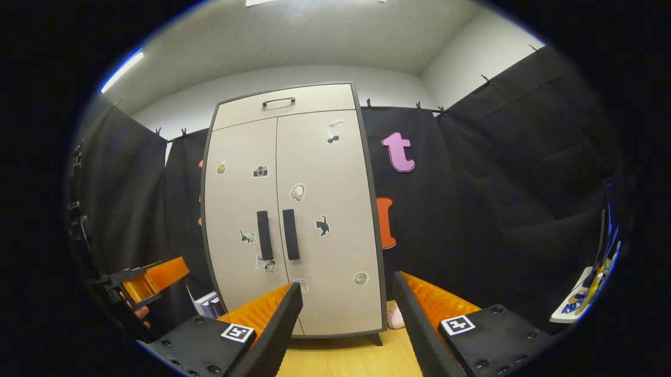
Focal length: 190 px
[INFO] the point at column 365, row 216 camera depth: 20.1 inches
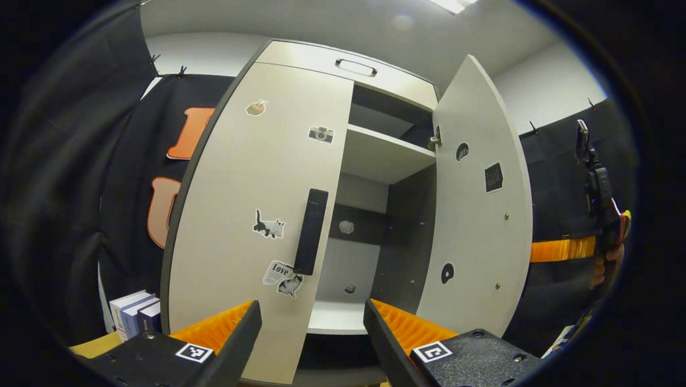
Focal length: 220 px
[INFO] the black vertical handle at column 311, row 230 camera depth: 12.1 inches
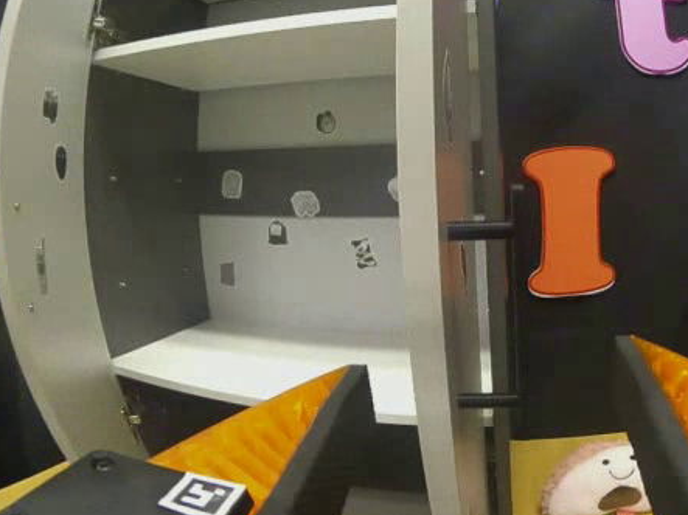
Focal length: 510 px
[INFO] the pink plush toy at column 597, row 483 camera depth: 24.2 inches
